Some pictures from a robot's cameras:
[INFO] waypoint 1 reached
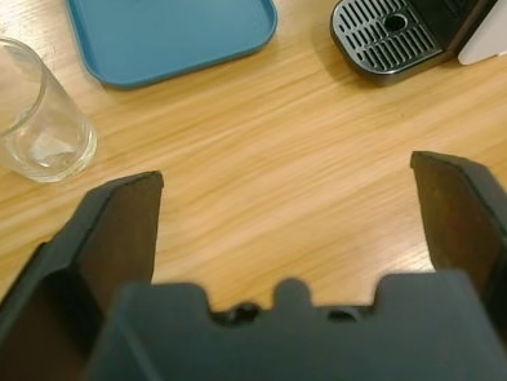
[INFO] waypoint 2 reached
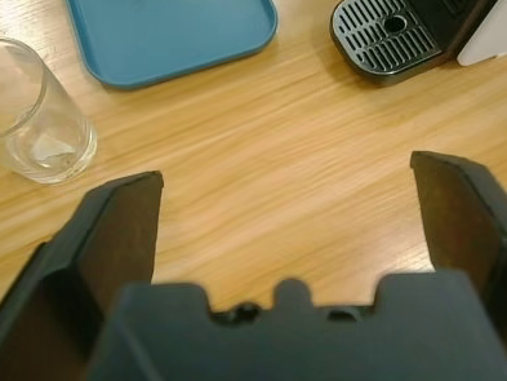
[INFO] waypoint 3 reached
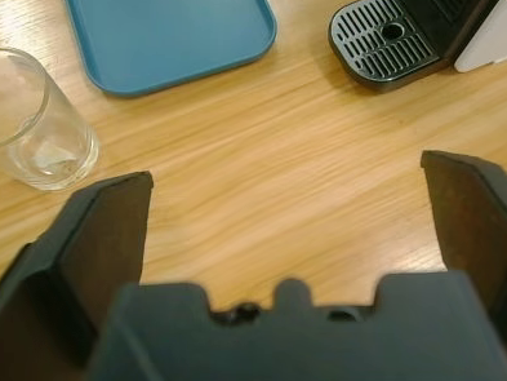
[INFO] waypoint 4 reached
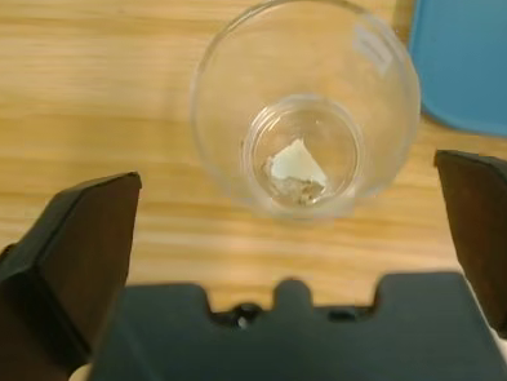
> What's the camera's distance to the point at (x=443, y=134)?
19.0 cm
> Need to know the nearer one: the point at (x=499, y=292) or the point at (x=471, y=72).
The point at (x=499, y=292)
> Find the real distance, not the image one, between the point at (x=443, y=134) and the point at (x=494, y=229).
12.0 cm
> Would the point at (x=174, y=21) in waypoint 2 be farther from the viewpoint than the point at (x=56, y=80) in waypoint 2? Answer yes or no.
Yes
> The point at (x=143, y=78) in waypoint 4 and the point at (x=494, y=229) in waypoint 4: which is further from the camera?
The point at (x=143, y=78) in waypoint 4
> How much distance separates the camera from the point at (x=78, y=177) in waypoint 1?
31.2 cm
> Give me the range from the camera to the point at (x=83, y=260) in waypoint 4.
9.0 cm
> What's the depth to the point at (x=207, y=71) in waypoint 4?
12.4 cm
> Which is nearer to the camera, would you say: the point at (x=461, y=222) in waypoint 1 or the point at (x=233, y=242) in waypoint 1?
The point at (x=461, y=222) in waypoint 1
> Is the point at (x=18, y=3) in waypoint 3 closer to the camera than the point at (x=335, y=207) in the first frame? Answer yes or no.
No
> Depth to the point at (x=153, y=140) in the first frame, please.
32.0 cm
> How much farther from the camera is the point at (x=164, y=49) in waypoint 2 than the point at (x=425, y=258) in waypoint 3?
5.8 cm
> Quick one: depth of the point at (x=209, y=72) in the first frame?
33.9 cm
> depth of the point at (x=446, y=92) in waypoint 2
33.1 cm
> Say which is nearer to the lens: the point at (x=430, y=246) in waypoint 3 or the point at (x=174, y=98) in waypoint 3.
The point at (x=430, y=246) in waypoint 3
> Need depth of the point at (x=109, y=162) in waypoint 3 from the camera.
32.0 cm
